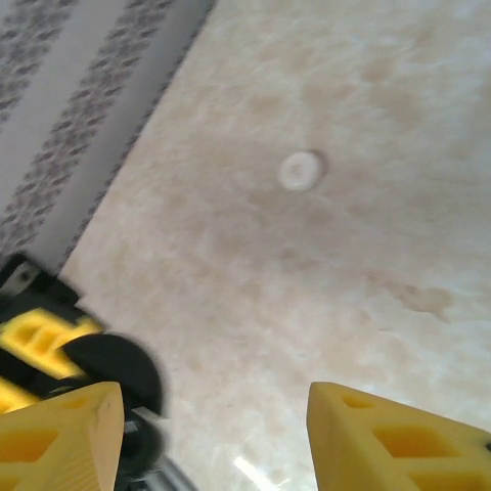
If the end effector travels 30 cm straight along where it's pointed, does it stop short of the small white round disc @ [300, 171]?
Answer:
Yes
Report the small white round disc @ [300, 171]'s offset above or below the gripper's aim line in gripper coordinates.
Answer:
Down: 4.6 cm
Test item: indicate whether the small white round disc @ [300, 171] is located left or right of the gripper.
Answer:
Right
